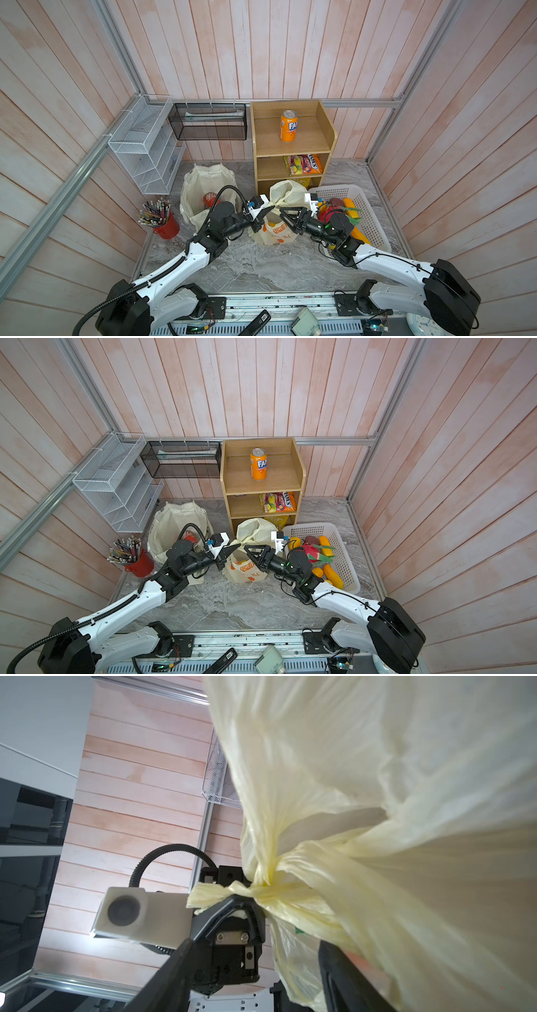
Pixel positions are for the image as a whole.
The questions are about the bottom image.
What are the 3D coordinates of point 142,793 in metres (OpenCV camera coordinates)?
(-0.423, -0.166, 0.706)

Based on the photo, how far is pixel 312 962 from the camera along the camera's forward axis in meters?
0.134

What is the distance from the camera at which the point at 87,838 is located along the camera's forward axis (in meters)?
0.695

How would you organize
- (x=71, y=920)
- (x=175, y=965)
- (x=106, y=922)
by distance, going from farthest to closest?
(x=71, y=920) > (x=106, y=922) > (x=175, y=965)

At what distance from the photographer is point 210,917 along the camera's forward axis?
13.3cm

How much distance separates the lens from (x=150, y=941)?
15.8 cm

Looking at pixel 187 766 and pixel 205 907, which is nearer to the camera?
pixel 205 907

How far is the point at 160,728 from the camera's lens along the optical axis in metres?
0.710

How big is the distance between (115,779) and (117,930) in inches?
29.72

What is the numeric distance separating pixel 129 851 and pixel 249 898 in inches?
29.60

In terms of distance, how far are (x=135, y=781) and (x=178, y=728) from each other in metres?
0.250

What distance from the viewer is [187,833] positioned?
0.707 meters

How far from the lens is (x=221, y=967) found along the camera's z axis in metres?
0.161

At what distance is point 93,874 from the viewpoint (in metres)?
0.693

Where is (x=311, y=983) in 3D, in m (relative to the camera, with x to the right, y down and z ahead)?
(0.040, 0.094, 0.132)

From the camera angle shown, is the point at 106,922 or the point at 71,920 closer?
the point at 106,922

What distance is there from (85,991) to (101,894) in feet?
1.021

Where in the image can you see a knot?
[264, 880]
